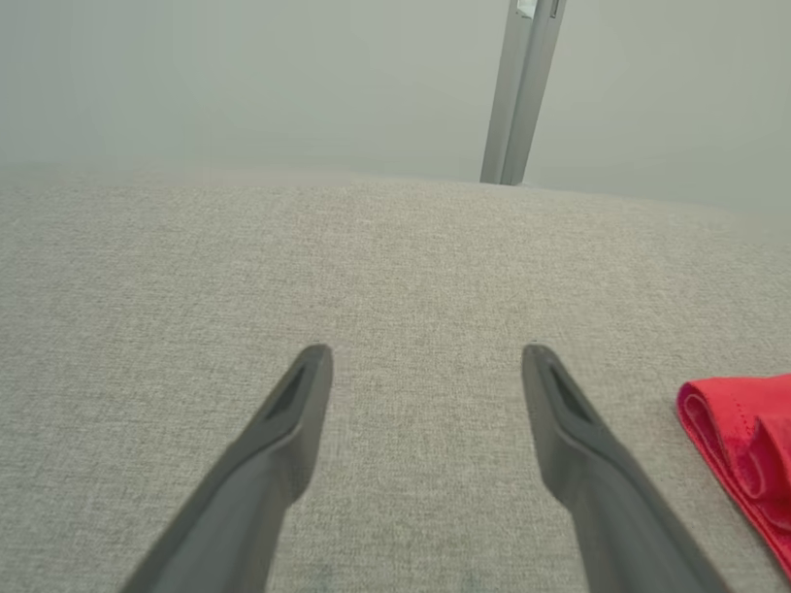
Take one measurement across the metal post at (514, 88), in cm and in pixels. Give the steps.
Physical size ≈ 7.0 cm
Endpoints: (496, 85), (544, 95)
Apparent size = √((544 − 496)² + (95 − 85)²) = 49 px
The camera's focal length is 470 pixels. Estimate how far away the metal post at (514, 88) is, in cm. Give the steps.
Distance from the camera = focal length × physical size ÷ apparent size = 470 × 7.0 ÷ 49 = 67.1 cm
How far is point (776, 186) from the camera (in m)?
0.750
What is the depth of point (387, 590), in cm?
14.8
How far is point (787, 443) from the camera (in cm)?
16.4
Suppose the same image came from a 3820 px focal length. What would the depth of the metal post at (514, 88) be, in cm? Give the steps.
Distance from the camera = focal length × physical size ÷ apparent size = 3820 × 7.0 ÷ 49 = 545.7 cm
